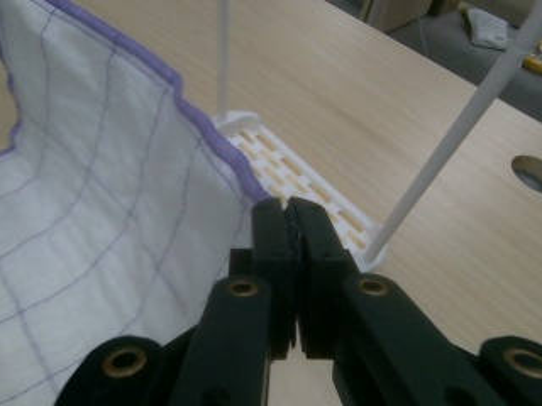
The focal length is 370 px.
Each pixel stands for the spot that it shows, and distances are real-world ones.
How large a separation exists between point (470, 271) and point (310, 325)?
0.239 meters

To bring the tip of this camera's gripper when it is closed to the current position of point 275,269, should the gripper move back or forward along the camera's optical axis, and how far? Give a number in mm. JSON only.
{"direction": "back", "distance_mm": 37}

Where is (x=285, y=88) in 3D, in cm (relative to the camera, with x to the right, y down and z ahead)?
(1.4, -11.5, 37.3)

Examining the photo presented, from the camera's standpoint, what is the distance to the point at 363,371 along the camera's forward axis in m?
0.065

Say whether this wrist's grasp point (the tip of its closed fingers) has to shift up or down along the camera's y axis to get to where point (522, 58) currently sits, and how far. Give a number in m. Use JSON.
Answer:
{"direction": "up", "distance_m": 0.055}

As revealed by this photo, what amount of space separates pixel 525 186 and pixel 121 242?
341mm

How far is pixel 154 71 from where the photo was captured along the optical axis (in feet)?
0.567

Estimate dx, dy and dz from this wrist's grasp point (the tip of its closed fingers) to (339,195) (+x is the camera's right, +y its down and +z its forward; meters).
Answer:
(0.048, -0.012, 0.166)

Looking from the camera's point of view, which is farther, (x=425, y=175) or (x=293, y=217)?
(x=425, y=175)

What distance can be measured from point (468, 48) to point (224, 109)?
1.983 m

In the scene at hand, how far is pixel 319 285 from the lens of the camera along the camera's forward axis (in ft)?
0.249

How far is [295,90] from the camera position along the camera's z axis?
1.228 feet

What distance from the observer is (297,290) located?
85 millimetres

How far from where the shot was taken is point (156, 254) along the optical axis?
21.4 centimetres

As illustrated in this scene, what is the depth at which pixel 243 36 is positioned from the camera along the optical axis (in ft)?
1.386

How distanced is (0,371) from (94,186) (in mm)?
116

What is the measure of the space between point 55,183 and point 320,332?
0.241m

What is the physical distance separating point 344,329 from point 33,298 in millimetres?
210

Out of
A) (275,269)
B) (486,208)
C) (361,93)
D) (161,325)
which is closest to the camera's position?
(275,269)

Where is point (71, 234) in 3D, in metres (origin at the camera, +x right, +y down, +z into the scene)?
(-0.133, 0.021, 0.237)

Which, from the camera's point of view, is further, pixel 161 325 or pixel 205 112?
pixel 205 112

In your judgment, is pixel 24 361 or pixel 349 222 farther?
pixel 349 222

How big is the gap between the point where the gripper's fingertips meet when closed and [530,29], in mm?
102

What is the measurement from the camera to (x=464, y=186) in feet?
1.071

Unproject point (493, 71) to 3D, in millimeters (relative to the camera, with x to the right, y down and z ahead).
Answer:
(79, -47, 135)

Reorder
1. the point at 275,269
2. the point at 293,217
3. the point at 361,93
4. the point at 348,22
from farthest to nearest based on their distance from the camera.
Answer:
the point at 348,22 → the point at 361,93 → the point at 293,217 → the point at 275,269

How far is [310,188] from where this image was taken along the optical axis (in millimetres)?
280
